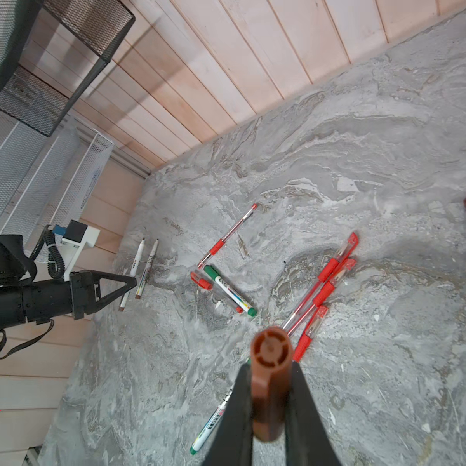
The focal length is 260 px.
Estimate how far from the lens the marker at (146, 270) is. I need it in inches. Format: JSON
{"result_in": 23}
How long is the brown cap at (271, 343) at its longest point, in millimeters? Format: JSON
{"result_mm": 36}
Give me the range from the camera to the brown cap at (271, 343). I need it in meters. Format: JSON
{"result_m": 0.07}
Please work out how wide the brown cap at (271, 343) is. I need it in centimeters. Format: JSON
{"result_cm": 1}
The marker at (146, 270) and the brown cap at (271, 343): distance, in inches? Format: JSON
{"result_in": 23}
